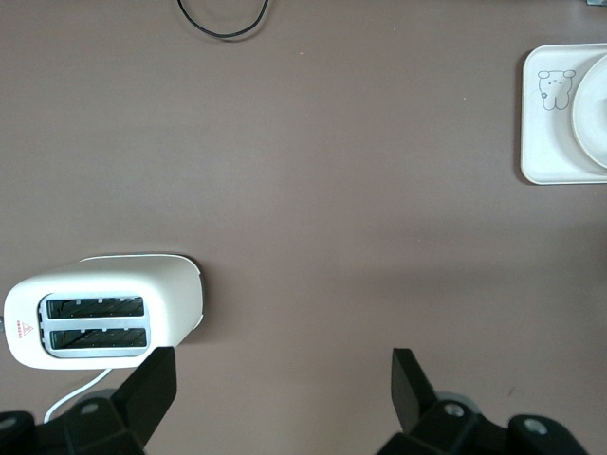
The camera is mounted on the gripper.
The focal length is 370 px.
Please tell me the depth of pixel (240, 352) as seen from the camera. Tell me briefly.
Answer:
Close to 0.644 metres.
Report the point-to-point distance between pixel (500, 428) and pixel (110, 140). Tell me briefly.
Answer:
Best guess: 0.673 metres.
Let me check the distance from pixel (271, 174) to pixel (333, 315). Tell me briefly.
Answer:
Looks like 0.263 metres.
